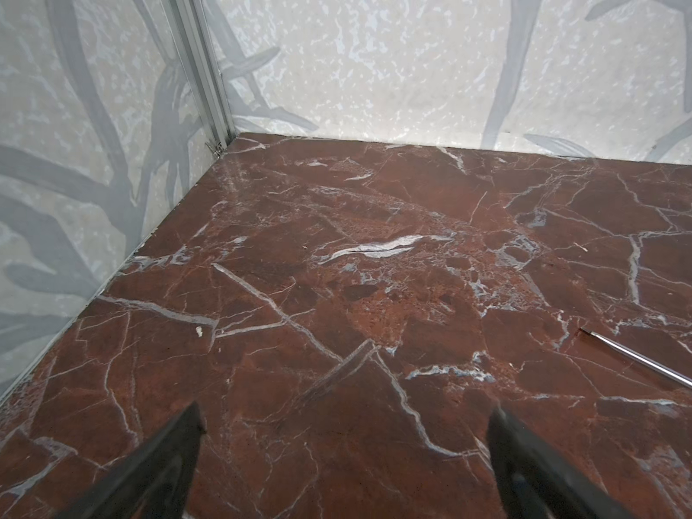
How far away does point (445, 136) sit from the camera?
1.357ft

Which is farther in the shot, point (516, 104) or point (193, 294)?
point (516, 104)

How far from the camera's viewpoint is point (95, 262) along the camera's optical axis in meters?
0.294

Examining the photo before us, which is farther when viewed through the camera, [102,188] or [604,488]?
[102,188]

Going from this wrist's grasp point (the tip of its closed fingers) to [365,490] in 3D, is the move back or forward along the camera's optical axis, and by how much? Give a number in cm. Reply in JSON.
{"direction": "forward", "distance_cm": 5.7}

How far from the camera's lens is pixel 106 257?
0.306 metres

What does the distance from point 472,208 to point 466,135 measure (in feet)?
0.531

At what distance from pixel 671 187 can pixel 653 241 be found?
10.5 centimetres

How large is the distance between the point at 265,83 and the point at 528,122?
359mm

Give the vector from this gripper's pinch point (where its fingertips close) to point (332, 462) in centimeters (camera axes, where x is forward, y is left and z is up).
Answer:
(6.5, 0.6, -5.3)

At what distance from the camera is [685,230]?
27.4 centimetres

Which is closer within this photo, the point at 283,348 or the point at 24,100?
the point at 283,348

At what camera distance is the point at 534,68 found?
13.62 inches

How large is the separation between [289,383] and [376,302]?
84 mm

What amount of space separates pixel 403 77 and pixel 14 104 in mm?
378

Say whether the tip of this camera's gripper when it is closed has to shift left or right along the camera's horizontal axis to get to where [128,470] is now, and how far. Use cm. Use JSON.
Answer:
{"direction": "left", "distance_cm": 4.9}

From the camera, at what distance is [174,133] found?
378 mm

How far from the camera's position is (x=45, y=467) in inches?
6.25

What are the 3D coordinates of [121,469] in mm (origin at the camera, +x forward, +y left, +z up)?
(69, 53, -47)

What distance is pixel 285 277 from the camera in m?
0.244

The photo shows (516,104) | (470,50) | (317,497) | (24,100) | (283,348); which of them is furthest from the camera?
(516,104)

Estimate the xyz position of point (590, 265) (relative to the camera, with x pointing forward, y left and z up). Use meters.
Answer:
(0.249, -0.206, -0.005)

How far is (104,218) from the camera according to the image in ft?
0.985

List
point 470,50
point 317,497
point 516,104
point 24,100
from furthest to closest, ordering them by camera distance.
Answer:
point 516,104 → point 470,50 → point 24,100 → point 317,497

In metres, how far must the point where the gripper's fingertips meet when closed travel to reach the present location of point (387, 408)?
0.093

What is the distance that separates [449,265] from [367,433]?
0.143m

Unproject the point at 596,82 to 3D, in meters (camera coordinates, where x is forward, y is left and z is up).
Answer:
(0.344, -0.293, 0.194)
